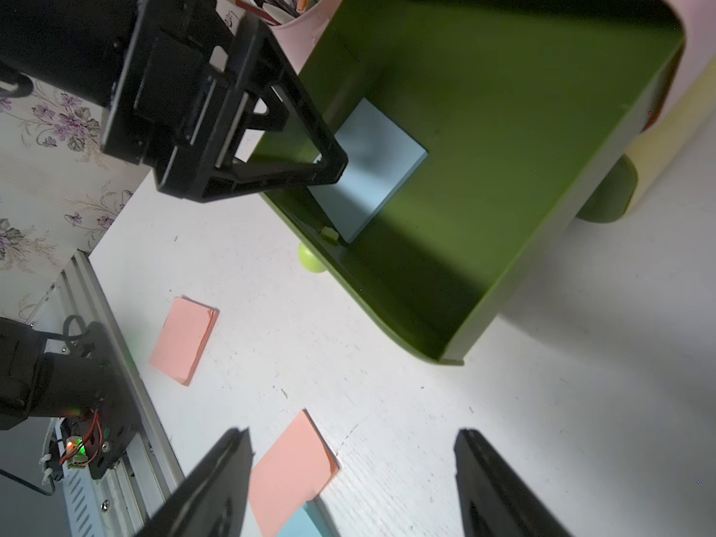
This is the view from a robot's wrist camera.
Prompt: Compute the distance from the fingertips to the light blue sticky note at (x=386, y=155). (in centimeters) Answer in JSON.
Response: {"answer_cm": 17.7}

